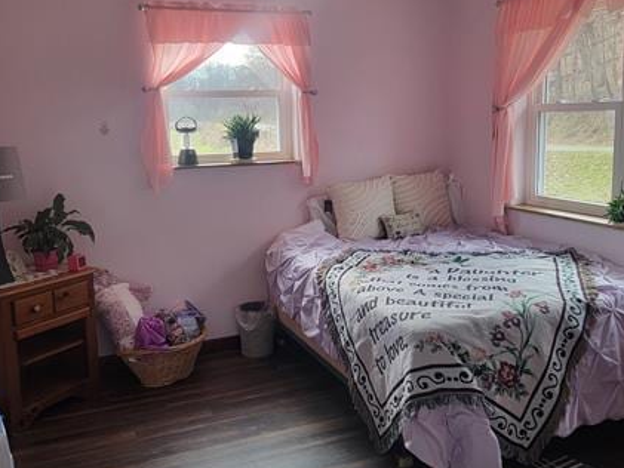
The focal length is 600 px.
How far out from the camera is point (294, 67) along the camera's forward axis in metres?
3.64

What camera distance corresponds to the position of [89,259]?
3.42 metres

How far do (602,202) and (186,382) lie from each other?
8.06 ft

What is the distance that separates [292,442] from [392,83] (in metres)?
2.41

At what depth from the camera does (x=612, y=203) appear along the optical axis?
2.98 metres

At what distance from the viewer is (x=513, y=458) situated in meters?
2.40

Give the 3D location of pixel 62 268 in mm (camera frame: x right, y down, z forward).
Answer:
(-1283, 176, 3110)

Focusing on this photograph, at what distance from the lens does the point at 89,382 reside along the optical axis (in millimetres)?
3163

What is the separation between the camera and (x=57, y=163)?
327 cm

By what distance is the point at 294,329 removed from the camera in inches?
139

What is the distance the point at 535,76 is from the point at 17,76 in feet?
9.22

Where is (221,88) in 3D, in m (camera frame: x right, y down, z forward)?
(-0.55, -0.90, 3.62)

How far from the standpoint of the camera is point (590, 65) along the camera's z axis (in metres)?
3.11

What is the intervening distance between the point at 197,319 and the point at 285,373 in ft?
1.92

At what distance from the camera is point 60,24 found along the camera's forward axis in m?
3.17

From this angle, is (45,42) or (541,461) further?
(45,42)

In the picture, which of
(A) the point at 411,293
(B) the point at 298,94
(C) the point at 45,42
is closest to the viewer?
(A) the point at 411,293

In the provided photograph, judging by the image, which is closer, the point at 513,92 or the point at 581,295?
the point at 581,295

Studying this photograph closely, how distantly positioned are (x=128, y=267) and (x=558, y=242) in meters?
2.46

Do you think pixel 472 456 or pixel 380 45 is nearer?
pixel 472 456

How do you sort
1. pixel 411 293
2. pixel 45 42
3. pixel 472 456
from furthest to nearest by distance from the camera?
pixel 45 42 > pixel 411 293 > pixel 472 456

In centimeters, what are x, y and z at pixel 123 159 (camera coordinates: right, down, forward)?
(-107, -43, 340)

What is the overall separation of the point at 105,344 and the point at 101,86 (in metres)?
1.47
